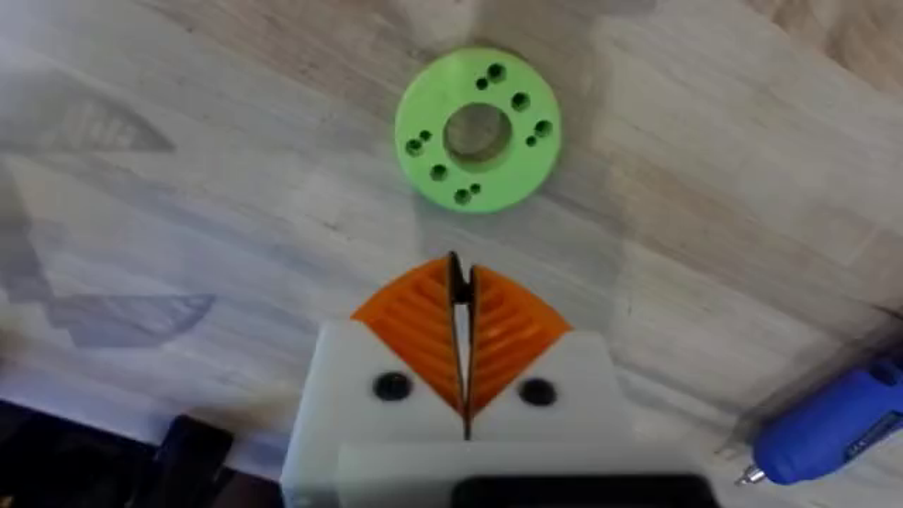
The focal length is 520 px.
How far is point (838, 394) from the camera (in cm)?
36.2
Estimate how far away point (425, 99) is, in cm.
25.9
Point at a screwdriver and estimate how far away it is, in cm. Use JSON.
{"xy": [848, 416], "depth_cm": 35.4}
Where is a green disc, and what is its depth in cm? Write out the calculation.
Pixel: (477, 76)
Edge pixels: (395, 130), (560, 130)
Apparent size = 560 − 395 = 165 px
Physical size ≈ 8.6 cm
Distance from the camera = focal length × physical size ÷ apparent size = 520 × 8.6 ÷ 165 = 27.1 cm
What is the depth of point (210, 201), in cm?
30.3
